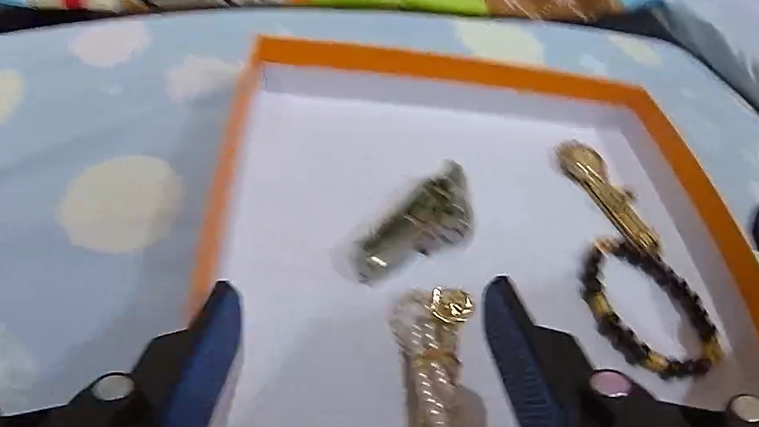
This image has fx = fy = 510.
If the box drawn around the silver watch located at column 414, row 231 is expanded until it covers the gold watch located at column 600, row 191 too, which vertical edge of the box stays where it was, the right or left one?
left
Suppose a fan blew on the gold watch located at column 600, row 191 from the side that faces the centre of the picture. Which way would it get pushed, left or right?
right
